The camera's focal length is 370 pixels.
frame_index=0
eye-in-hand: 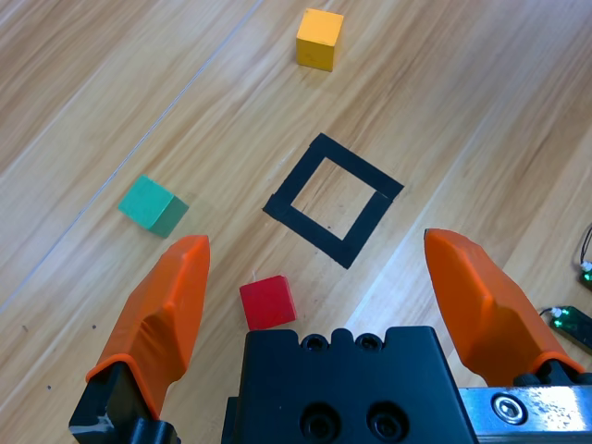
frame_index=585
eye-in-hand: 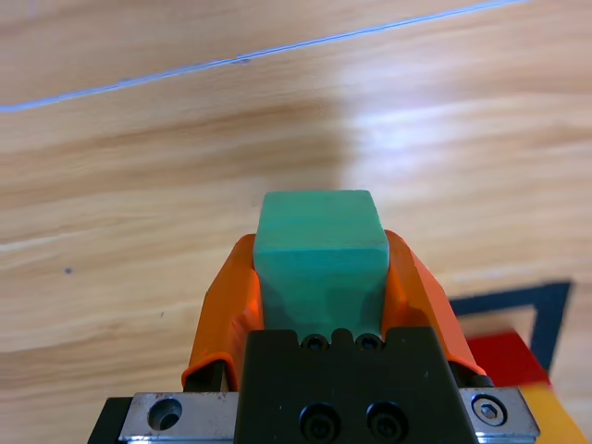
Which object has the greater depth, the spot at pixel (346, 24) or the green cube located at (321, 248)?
the spot at pixel (346, 24)
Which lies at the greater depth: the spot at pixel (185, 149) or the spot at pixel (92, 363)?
the spot at pixel (92, 363)
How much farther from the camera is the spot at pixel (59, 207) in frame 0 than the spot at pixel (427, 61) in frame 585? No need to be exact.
9 inches
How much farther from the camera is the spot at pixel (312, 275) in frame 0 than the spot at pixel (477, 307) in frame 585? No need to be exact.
5 inches
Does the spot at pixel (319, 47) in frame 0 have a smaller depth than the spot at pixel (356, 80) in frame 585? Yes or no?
no
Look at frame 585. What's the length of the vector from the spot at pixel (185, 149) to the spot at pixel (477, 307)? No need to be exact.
around 8 inches
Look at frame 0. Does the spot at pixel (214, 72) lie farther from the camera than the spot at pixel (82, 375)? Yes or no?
yes
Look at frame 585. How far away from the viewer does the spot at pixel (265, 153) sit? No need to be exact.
around 7 inches
